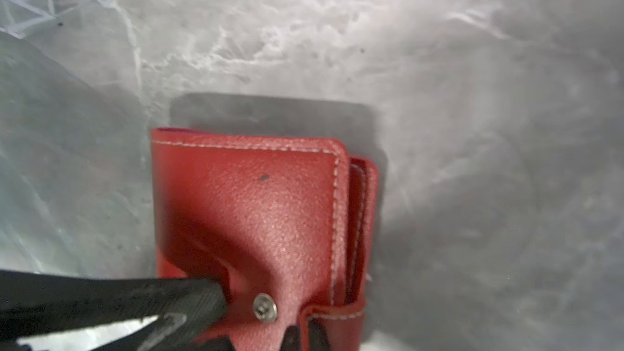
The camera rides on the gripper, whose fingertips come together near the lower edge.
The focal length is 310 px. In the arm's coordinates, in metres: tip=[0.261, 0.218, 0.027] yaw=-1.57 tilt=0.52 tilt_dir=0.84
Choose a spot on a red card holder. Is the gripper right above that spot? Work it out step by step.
Red card holder: at (265, 207)
Going straight down, the gripper lands at: (318, 309)
Gap right in the picture ≈ -0.010 m
Gap up in the picture ≈ 0.038 m
Picture right, in the arm's axes = (cos(yaw), sin(yaw)) = (cos(-1.57), sin(-1.57)) = (0.001, -1.000)
Picture up, in the arm's axes = (-sin(yaw), cos(yaw)) = (1.000, 0.001)
Move = gap right · picture right + gap up · picture up = -0.010 · (0.001, -1.000) + 0.038 · (1.000, 0.001) = (0.038, 0.010) m
New position = tip + move = (0.261, 0.218) + (0.038, 0.010) = (0.299, 0.228) m
Distance to move = √(0.038² + 0.010²) = 0.039 m
Lined up (within 0.02 m)? 0.039 ≥ 0.02, so no
